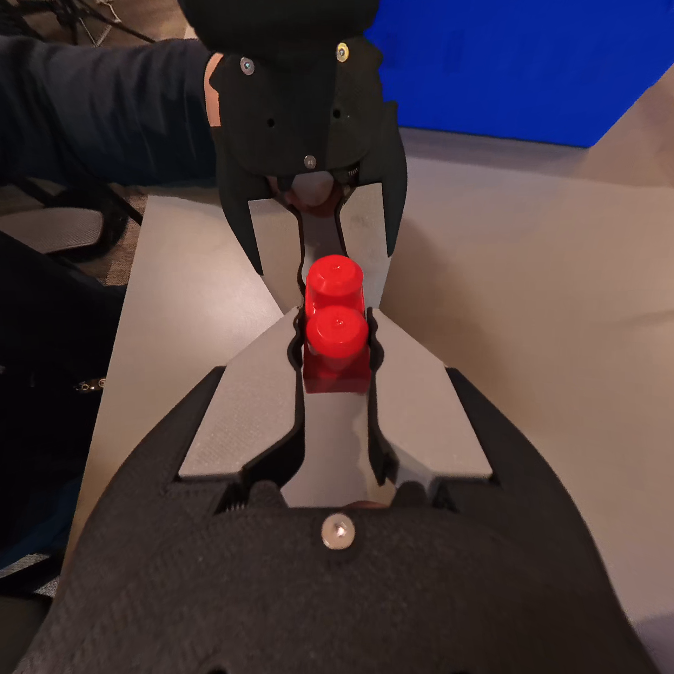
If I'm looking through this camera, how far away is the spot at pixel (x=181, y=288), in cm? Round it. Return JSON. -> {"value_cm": 26}
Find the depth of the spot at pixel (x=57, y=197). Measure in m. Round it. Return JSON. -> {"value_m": 1.24}
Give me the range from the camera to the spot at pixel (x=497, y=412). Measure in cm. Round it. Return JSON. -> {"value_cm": 8}
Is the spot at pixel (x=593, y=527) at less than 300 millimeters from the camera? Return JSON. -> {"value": true}
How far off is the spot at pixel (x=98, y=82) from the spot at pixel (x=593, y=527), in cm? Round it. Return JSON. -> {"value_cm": 47}
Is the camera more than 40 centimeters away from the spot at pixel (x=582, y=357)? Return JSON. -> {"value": false}
